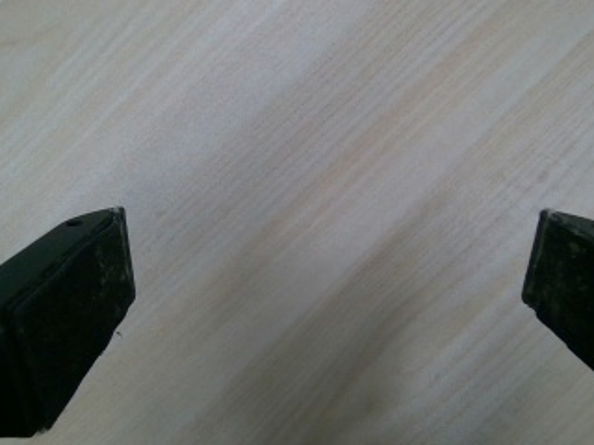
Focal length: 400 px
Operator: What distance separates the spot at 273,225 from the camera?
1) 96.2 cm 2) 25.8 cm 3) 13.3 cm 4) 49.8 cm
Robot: 3
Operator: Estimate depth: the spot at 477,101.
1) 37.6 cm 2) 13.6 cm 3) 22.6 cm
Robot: 2
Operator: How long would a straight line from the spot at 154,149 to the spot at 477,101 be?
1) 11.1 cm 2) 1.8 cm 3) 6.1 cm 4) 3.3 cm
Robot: 1
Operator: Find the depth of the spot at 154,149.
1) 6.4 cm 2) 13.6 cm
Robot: 2
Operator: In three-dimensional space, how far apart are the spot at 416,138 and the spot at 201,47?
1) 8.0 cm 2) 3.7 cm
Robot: 1
